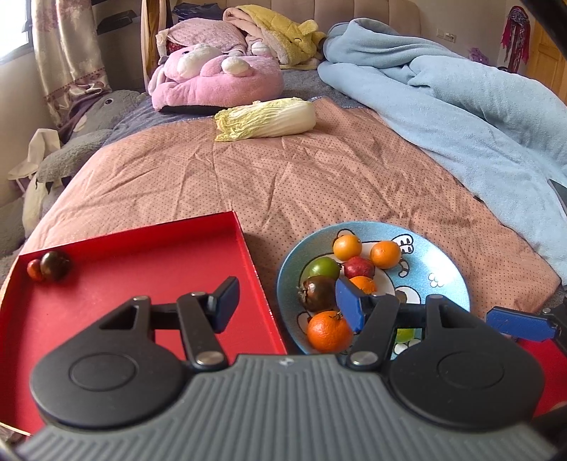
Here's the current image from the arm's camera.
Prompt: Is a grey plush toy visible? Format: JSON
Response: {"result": true}

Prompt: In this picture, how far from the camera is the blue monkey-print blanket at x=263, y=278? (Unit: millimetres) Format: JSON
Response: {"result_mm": null}

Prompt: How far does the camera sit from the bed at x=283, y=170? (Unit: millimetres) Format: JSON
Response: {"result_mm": 428}

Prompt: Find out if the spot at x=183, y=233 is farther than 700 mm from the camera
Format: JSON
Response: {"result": false}

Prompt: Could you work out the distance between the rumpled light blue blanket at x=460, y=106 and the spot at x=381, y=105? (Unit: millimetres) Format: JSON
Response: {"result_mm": 199}

